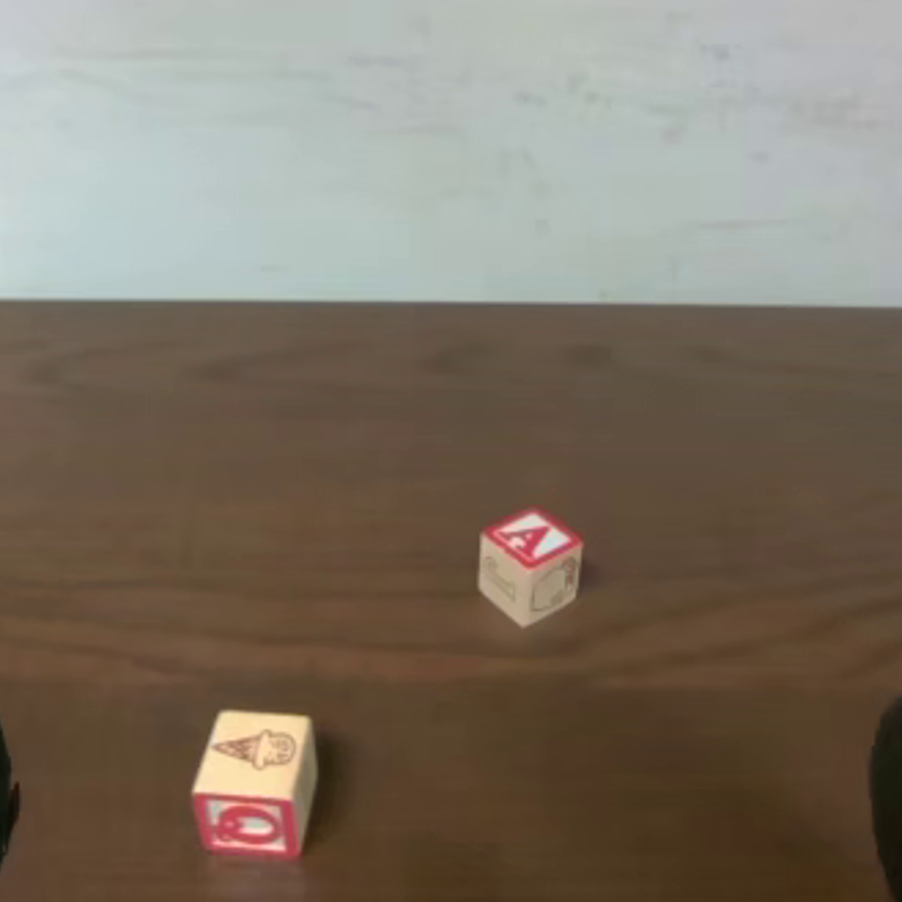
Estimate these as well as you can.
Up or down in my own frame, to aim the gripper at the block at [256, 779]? down
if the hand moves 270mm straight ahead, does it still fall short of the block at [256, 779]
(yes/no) no
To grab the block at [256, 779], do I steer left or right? left
